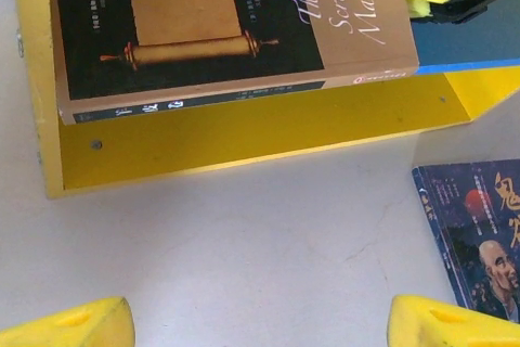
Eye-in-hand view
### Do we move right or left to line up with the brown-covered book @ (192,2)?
My answer: left.

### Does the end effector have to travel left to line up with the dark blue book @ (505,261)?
No.

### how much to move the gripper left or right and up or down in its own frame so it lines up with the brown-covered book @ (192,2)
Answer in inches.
Shift 1.5 in to the left and 1.9 in up.

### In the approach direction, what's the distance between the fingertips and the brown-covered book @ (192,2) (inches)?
7.1 in or so.

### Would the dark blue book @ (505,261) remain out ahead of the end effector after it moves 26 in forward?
No.

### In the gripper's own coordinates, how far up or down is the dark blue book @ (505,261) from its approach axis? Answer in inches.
The up/down offset of the dark blue book @ (505,261) from the tool axis, in the end effector's frame, is 8.6 in down.

